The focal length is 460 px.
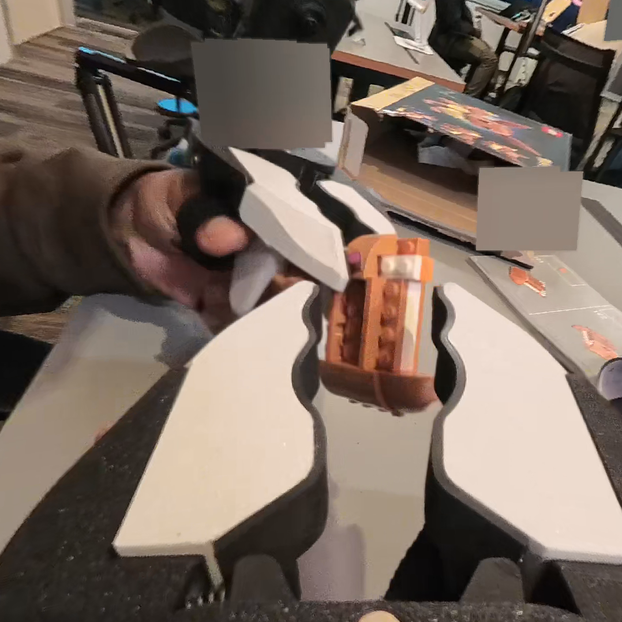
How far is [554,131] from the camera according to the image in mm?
665

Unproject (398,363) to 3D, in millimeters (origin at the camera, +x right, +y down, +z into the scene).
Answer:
(32, 18, 155)

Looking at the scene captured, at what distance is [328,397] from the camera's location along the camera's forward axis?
29.7 cm

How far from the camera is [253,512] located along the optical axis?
0.07m

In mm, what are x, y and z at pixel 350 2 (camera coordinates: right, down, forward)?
(22, -152, 231)

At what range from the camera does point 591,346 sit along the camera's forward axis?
1.205ft

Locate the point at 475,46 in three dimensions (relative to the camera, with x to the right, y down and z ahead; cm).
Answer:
(124.3, -194.8, 330.7)

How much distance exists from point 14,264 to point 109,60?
317mm

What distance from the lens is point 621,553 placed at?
0.06 m

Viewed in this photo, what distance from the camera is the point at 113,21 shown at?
4296mm

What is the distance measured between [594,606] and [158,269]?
10.87 inches

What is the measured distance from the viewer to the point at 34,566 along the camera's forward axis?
6.5 cm

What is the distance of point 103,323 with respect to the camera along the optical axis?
12.54 inches

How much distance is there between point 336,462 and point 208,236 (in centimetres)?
14.2

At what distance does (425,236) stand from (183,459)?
0.45 meters

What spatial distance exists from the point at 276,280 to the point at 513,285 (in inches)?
12.36

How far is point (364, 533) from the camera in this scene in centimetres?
23.0
